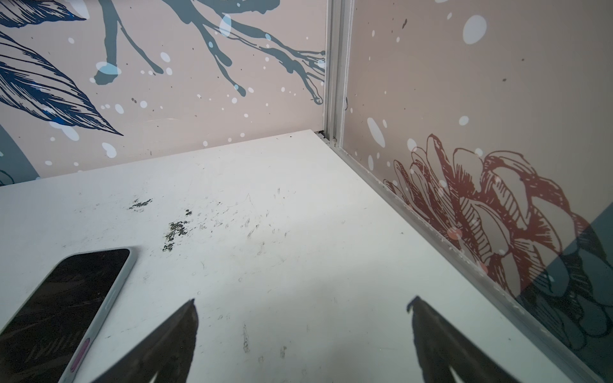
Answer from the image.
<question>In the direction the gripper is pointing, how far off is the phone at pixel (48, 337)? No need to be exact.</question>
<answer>0.04 m</answer>
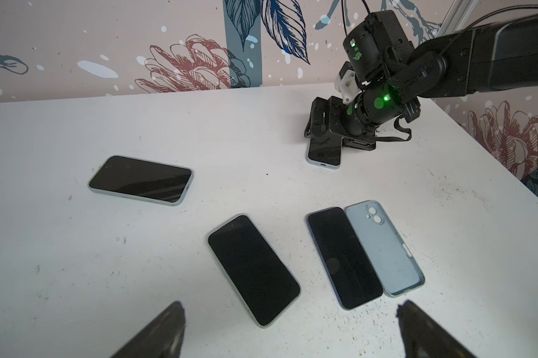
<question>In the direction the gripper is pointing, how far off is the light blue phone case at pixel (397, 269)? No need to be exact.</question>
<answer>0.19 m</answer>
